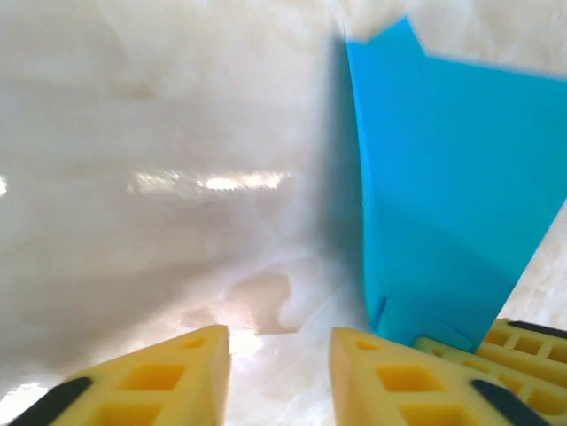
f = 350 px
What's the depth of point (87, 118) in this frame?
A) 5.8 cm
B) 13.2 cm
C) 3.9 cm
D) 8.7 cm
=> D) 8.7 cm
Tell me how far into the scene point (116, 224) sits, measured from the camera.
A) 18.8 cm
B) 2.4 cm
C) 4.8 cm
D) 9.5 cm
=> D) 9.5 cm
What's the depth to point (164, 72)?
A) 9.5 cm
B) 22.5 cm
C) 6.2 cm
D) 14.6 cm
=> A) 9.5 cm
